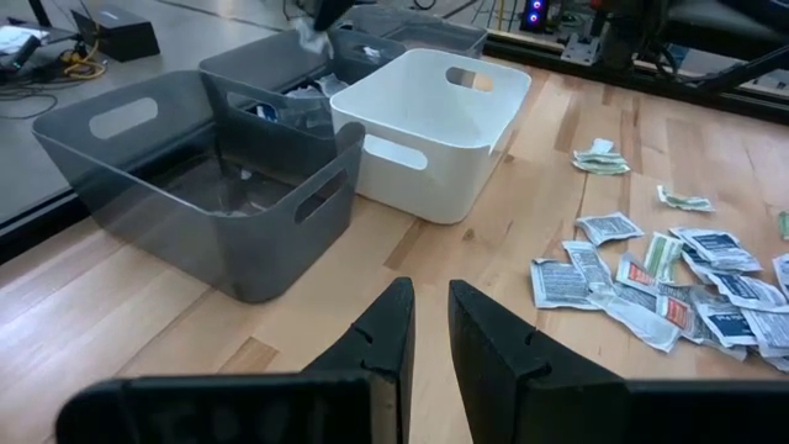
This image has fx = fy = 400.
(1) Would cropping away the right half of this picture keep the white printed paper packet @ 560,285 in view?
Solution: No
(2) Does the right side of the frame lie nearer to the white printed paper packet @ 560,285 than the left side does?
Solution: Yes
